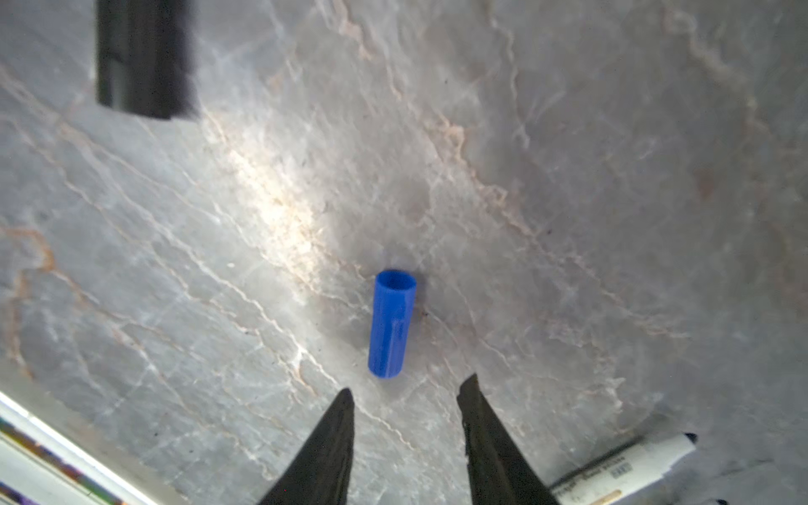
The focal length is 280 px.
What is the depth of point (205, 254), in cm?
9.3
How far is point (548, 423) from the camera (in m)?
0.131
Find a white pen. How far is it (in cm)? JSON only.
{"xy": [627, 472], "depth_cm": 13.4}
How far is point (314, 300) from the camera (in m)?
0.102
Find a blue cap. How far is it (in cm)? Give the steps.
Location: (394, 295)
Opposite edges: (385, 377), (397, 270)
Span in pixels = √((397 − 385)² + (377 − 270)²) = 108 px
True span ≈ 3.7 cm
Depth = focal length × true span / span in pixels = 280 × 3.7 / 108 = 9.6 cm
